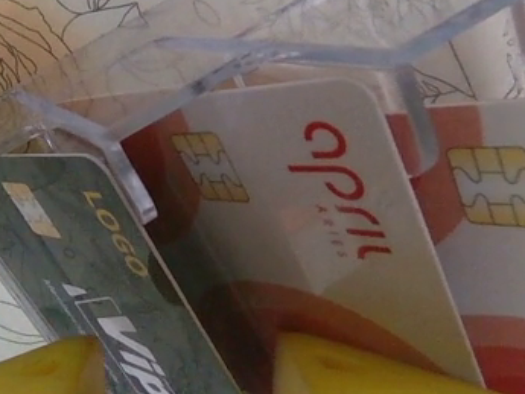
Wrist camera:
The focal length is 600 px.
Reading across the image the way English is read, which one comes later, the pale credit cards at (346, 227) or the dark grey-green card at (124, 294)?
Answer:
The pale credit cards.
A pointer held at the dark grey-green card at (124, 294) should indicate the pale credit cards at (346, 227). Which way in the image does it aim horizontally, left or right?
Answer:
Right.
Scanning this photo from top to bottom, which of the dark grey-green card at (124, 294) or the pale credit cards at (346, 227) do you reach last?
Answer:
The dark grey-green card.
